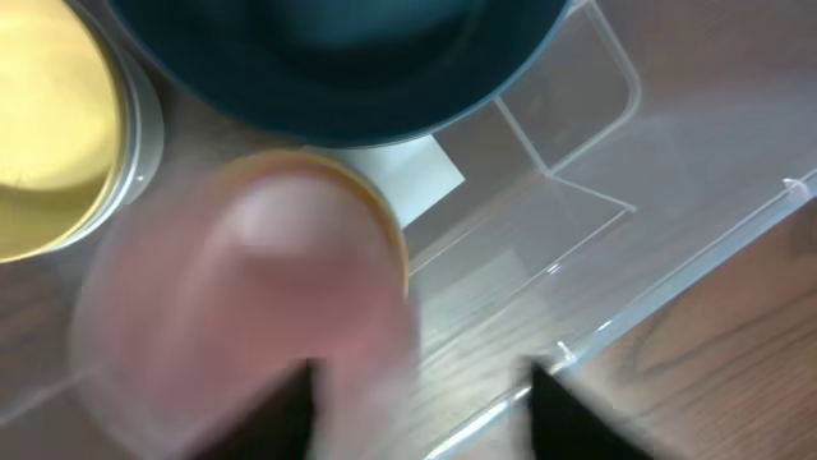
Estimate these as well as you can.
Is the yellow bowl at pixel 60,93 at a distance of less than 50 centimetres from the tips of the gripper fingers?
Answer:
Yes
gap between jaw tips and the blue bowl at pixel 341,72? Answer in cm. Tell me briefly.
Answer:
Distance is 15.4 centimetres.
